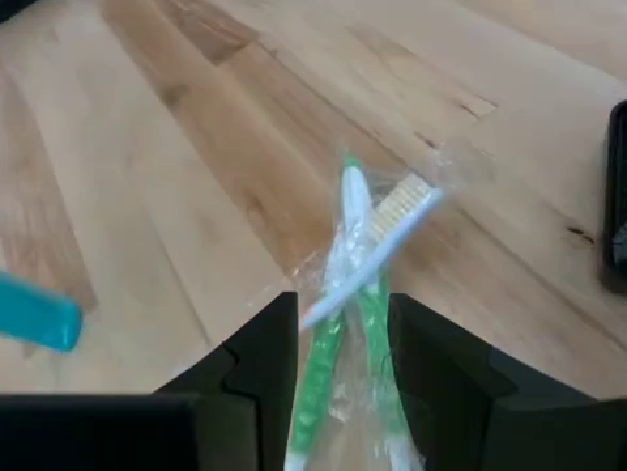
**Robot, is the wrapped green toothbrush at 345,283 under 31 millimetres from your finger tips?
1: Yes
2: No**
2: No

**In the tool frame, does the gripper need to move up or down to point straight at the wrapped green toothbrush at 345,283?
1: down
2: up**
1: down

